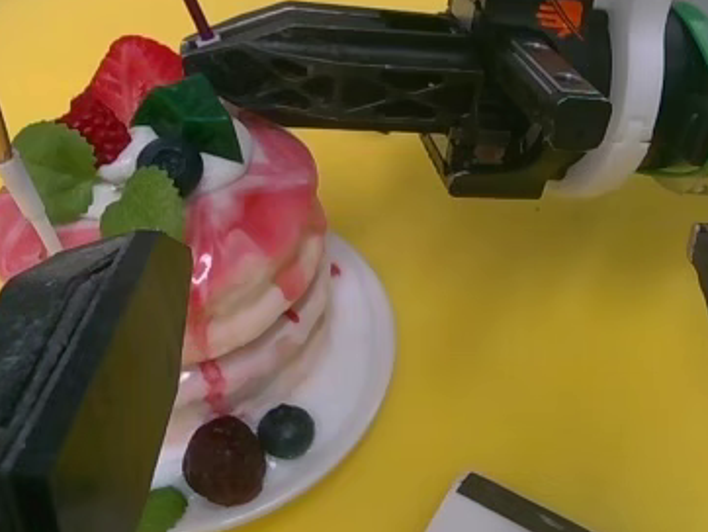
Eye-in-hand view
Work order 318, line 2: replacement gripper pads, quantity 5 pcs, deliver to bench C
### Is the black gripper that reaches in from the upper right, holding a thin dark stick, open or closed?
It looks closed on the thin dark stick.

### Please compare the spot at (531, 298) and the spot at (327, 468) and say which is nearer to the camera.
the spot at (327, 468)

### Not the pixel distance, the real one: how far is the white plate at pixel (331, 368) from the spot at (32, 182)? Report lengths in cm.
9.8 cm

### Is the spot at (523, 333) more remote from the camera than the spot at (180, 452)? Write 1 for yes and 0 for no.
1

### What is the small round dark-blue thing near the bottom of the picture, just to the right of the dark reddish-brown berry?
It looks like a blueberry.

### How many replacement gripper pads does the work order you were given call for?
5 pcs

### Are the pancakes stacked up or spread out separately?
Stacked up

### Give the depth of the spot at (380, 83) relative to the camera. Report lengths in cm.
19.2 cm

